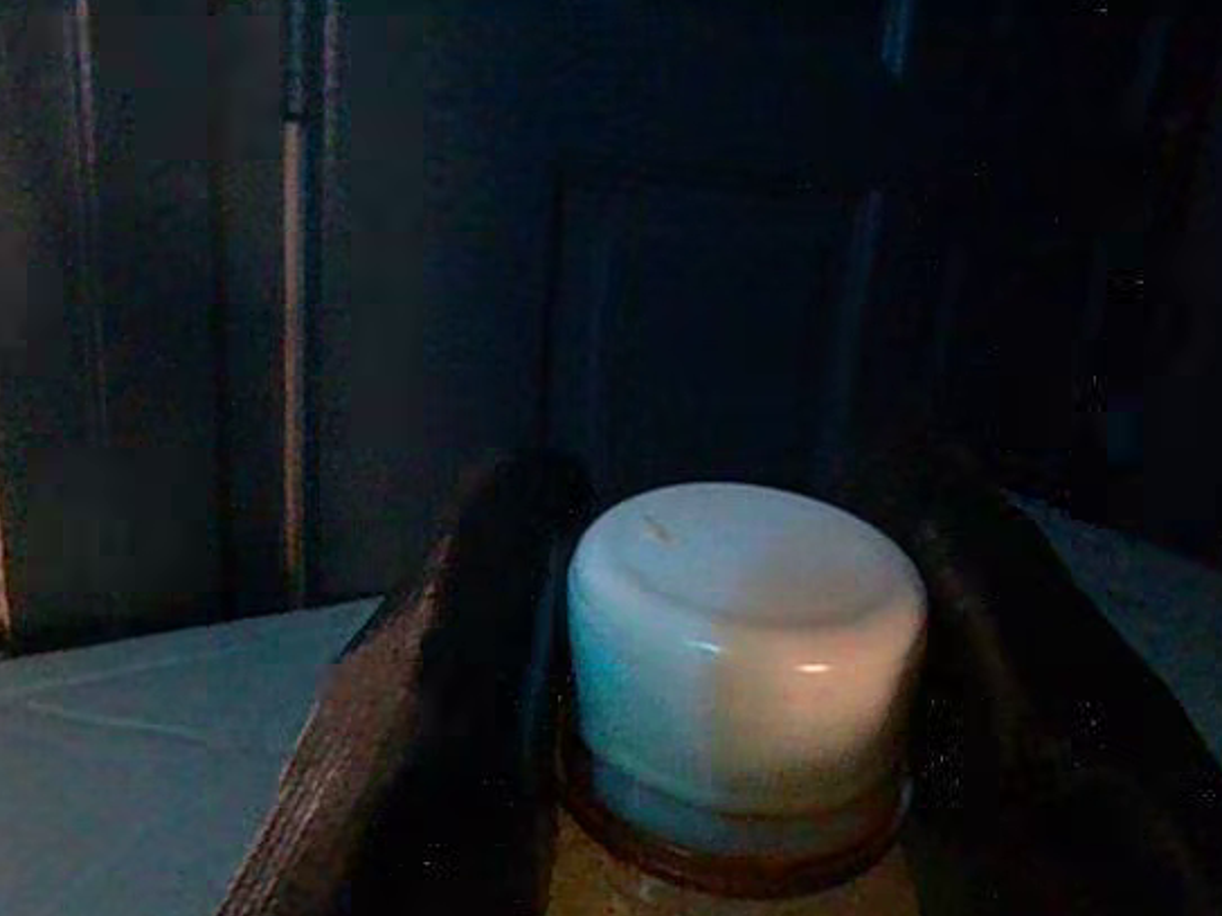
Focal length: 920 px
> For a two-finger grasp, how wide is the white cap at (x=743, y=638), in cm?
2.5 cm
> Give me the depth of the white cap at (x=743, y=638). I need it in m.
0.064 m
